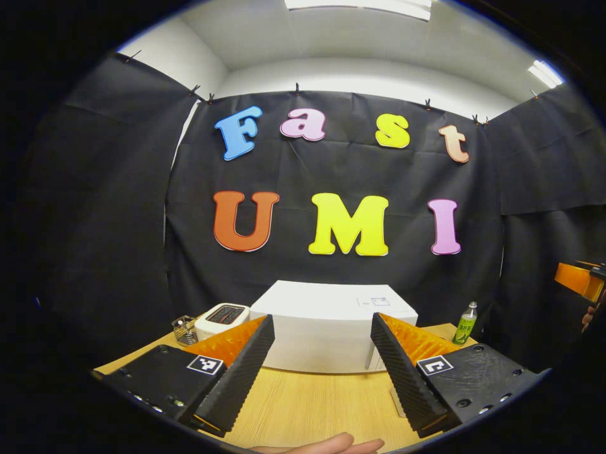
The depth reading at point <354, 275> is 83 centimeters.
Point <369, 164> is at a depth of 84 centimeters.
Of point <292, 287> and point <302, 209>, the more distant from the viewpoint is point <302, 209>.
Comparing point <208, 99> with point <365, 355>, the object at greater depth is point <208, 99>.
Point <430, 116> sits 81 centimeters from the camera.
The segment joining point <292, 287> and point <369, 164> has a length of 68 centimeters.
